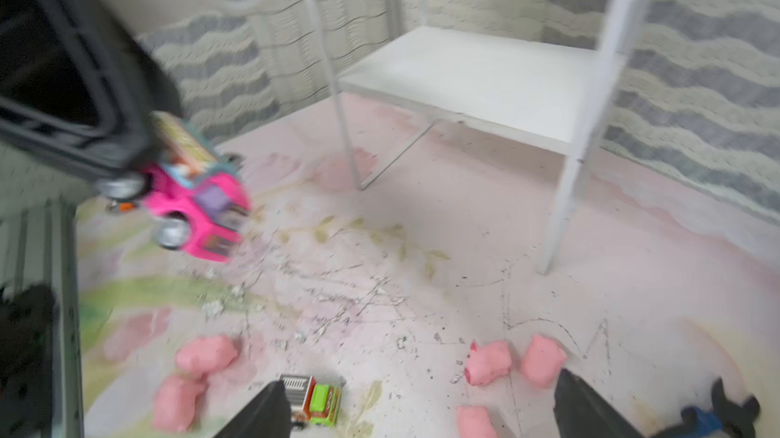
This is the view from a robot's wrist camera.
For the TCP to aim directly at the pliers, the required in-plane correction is 24.4 centimetres to the right and 15.5 centimetres down.
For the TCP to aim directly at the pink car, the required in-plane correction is 8.3 centimetres to the left and 4.6 centimetres up.
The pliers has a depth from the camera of 24.7 centimetres.
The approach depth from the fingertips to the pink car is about 4.0 centimetres.
